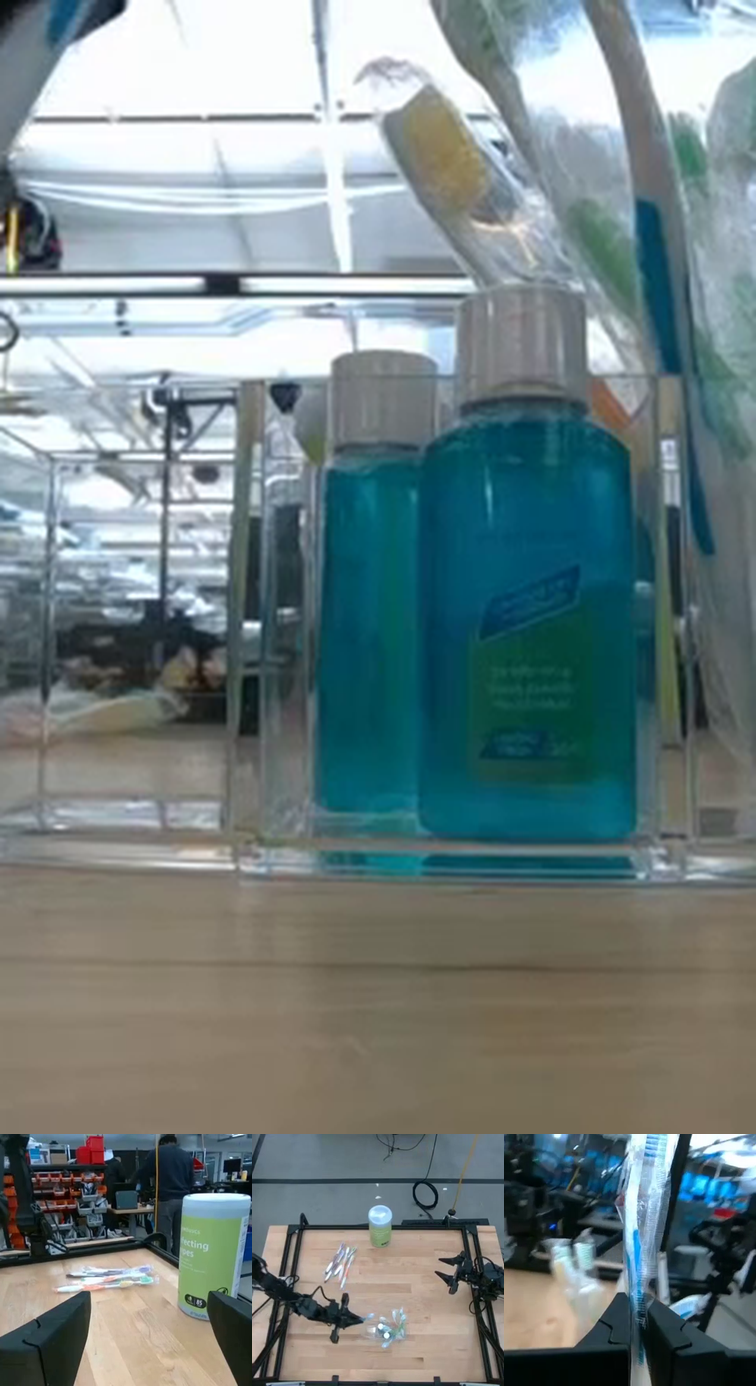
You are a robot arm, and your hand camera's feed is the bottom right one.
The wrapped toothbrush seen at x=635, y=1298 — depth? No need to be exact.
About 10 centimeters.

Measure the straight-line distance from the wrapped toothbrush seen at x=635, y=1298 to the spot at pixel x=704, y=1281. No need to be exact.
Around 70 centimeters, point to point.

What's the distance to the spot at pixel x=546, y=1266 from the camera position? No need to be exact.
The camera is 60 centimeters from the spot at pixel x=546, y=1266.

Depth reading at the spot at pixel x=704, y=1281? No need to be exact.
75 centimeters from the camera.

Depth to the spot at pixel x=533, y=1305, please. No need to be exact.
The depth is 44 centimeters.

